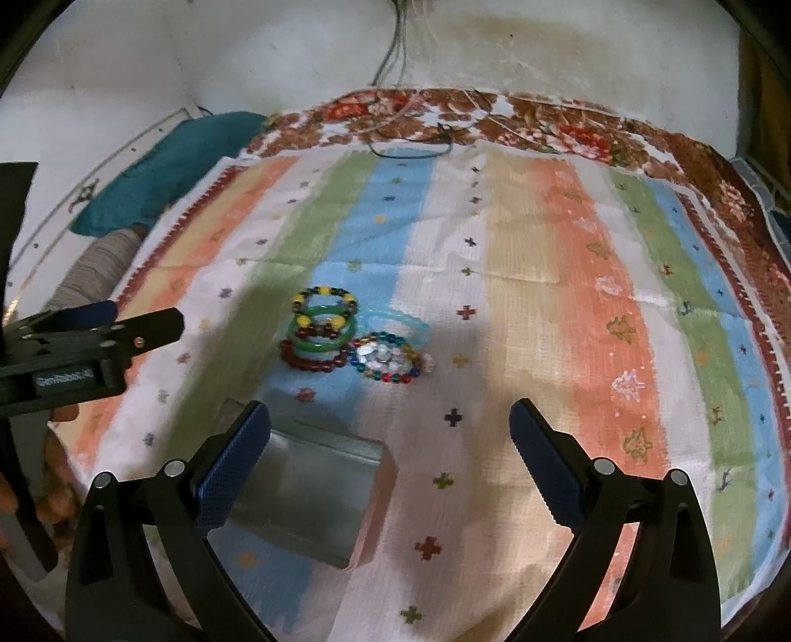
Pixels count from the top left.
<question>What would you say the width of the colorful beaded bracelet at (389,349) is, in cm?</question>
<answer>4.6</answer>
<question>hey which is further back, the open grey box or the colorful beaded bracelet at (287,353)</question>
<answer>colorful beaded bracelet</answer>
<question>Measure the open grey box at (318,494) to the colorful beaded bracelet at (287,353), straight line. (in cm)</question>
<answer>18.0</answer>
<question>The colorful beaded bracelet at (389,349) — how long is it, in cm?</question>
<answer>7.2</answer>
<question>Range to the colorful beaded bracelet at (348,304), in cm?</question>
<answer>33.8</answer>
